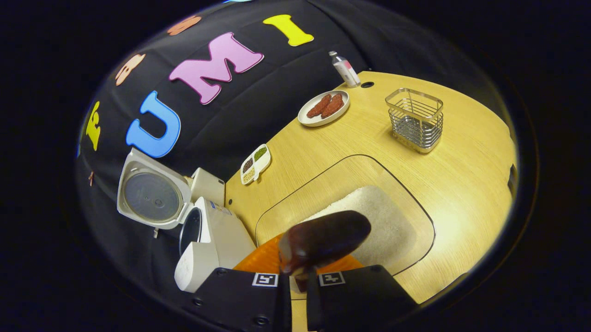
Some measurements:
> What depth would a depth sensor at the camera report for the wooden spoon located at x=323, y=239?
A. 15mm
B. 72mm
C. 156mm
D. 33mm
B
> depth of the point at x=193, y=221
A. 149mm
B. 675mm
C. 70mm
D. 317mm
D
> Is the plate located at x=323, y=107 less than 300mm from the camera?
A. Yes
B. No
B
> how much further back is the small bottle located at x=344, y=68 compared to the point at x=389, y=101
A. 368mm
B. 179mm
B
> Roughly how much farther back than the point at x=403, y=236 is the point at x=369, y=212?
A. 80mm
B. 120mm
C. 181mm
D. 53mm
D
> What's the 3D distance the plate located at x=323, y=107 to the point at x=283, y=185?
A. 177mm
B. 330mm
B
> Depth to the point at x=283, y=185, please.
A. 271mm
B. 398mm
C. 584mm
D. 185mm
B
